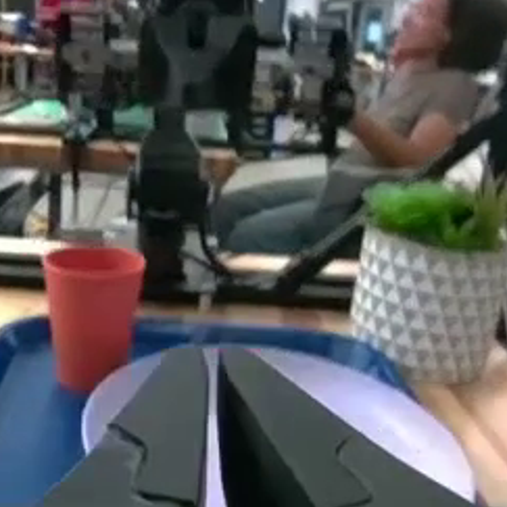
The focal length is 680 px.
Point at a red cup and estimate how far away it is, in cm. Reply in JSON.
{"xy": [94, 316], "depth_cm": 51.7}
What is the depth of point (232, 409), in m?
0.087
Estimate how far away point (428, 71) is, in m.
1.848
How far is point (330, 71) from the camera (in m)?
0.446
